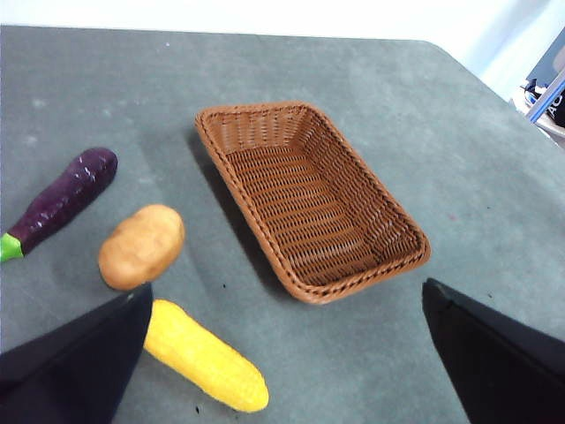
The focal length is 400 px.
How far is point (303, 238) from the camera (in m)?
0.487
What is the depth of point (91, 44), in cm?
63.9
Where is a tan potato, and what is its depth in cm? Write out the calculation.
Position in the image: (141, 247)
Opposite edges: (106, 282), (176, 212)
Apparent span = √((176 - 106)² + (282 - 212)²) = 99 px
Real span ≈ 9.1 cm
Distance from the camera = focal length × real span / apparent span = 400 × 9.1 / 99 = 36.8 cm
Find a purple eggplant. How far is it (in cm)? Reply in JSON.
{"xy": [62, 202], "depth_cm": 40.1}
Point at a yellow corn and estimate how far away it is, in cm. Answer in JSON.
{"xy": [205, 355], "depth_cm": 33.1}
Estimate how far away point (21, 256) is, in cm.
37.9
